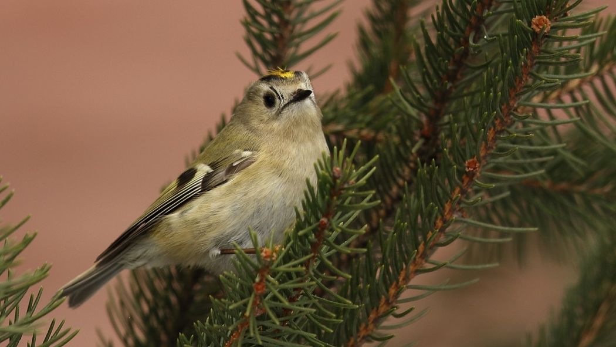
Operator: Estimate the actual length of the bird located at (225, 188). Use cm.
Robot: 8.3 centimetres.
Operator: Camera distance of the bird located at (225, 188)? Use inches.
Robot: 9.6 inches.
